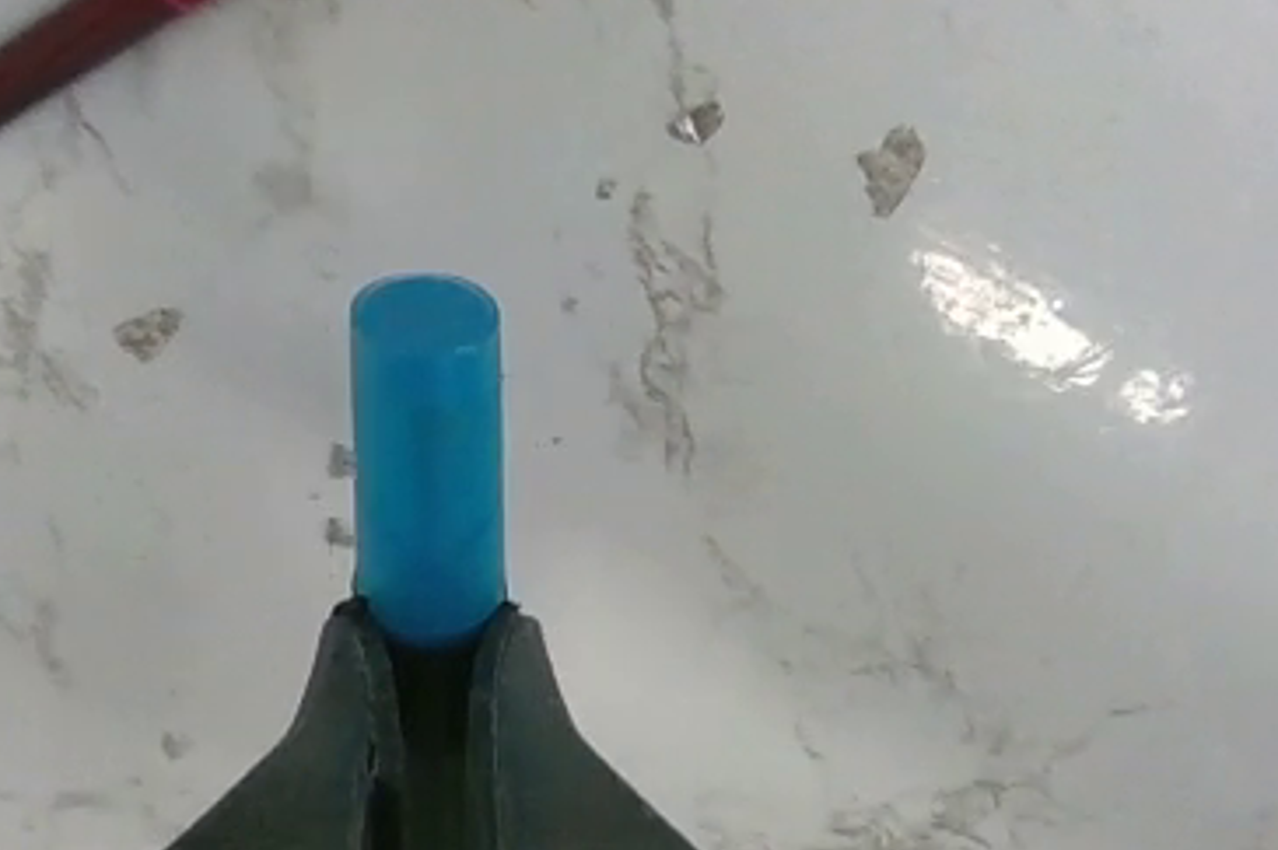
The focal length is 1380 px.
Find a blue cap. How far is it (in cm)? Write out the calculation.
Position in the image: (421, 334)
Edges: (422, 277), (434, 644)
Span in pixels = sqrt((434 - 422)^2 + (644 - 277)^2) = 367 px
Actual span ≈ 3.6 cm
Depth = focal length * actual span / span in pixels = 1380 * 3.6 / 367 = 13.5 cm
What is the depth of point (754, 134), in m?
0.17
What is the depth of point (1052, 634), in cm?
19.8
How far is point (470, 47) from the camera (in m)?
0.17
